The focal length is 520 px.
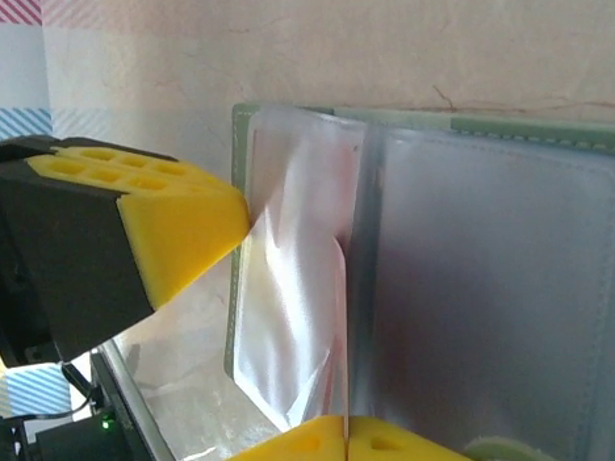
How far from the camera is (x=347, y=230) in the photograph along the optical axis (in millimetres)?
123

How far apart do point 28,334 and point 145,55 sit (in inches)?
6.44

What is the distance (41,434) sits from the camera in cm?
40.9

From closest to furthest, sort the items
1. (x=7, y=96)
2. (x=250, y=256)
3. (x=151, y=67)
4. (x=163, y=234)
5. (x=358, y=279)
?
(x=358, y=279) → (x=163, y=234) → (x=250, y=256) → (x=151, y=67) → (x=7, y=96)

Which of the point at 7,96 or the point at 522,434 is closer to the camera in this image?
the point at 522,434

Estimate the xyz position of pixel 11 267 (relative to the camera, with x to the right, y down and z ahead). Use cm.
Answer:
(-8.6, 1.1, 15.5)

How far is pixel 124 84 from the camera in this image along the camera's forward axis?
31.2 cm

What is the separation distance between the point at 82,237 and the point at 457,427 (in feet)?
0.359

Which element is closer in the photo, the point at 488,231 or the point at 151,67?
the point at 488,231

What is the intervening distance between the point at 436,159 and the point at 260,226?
7.5 cm

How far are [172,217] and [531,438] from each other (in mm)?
108

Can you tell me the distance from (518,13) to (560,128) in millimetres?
23

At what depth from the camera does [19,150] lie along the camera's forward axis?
16.8 centimetres

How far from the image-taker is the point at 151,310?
0.153 m

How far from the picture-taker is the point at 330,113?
144mm

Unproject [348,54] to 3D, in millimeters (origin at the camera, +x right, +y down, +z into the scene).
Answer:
(11, -45, 135)

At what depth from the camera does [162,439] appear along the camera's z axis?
363 mm

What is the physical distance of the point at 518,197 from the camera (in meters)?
0.086

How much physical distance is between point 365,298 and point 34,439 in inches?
15.72

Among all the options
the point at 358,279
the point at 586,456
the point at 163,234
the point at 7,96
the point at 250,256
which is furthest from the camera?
the point at 7,96

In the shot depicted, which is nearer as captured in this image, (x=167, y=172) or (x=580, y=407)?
(x=580, y=407)

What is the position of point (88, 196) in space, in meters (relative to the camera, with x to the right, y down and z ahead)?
(-0.058, -0.009, 0.142)

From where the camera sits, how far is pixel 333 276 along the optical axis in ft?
0.427
